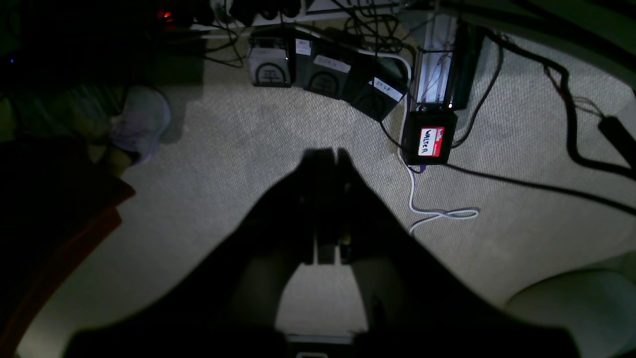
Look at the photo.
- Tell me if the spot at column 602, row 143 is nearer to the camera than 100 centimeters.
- Yes.
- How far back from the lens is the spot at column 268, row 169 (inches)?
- Roughly 20 inches from the viewpoint.
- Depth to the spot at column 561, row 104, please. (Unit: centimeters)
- The depth is 41 centimeters.
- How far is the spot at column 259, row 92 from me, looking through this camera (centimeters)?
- Estimated at 42 centimeters.
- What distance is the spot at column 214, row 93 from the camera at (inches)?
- Roughly 17 inches.
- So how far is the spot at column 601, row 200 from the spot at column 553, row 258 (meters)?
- Just about 0.17 meters.
